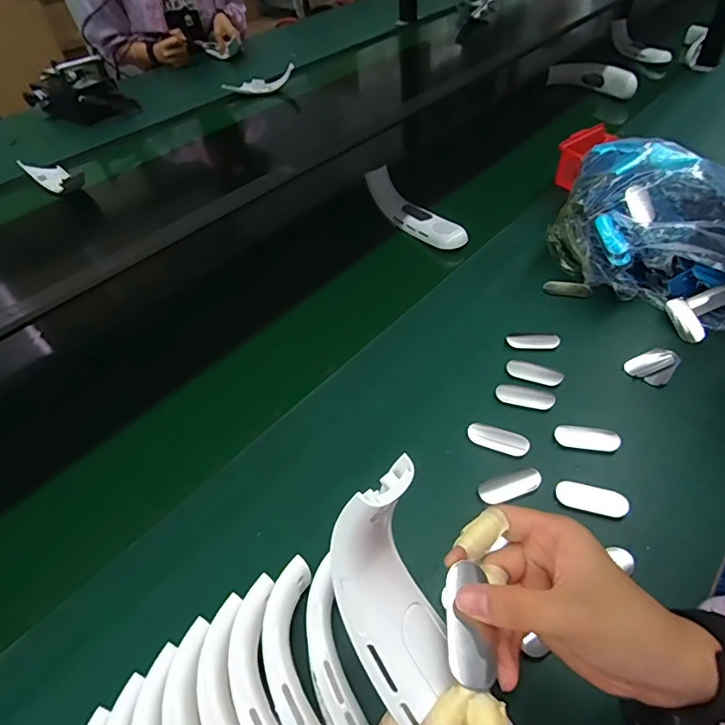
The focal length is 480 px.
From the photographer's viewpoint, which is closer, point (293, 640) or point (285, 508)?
point (293, 640)

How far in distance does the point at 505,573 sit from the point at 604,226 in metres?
0.447

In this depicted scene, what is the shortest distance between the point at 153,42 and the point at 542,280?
1273 millimetres

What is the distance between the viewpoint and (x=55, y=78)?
103.5 cm

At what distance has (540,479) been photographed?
1.422 feet

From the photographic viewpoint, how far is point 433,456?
18.57 inches

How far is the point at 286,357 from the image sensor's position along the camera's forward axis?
2.610 ft

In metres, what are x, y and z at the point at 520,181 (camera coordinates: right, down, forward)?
(0.536, -0.615, 1.616)

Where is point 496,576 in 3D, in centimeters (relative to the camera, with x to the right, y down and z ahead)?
(7.5, 11.9, 26.9)

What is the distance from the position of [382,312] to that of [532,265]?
0.245 m

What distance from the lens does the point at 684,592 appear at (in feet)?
1.219

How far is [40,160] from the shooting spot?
3.492 feet

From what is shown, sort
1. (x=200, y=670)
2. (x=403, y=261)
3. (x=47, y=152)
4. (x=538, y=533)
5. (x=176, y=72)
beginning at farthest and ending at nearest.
(x=176, y=72) > (x=47, y=152) > (x=403, y=261) > (x=200, y=670) > (x=538, y=533)

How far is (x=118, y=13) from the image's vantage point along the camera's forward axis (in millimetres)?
1278

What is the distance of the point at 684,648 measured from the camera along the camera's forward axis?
0.238m

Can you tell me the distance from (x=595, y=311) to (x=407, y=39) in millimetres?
1313

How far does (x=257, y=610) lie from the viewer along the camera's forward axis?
1.150ft

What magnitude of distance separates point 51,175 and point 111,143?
0.859 ft

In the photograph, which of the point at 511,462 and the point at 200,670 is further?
the point at 511,462

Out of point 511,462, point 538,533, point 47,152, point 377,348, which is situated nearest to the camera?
point 538,533

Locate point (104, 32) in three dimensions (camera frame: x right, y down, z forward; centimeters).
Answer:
(-69.9, -89.7, 131.4)

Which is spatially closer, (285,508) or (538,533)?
(538,533)

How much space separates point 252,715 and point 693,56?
1.410m
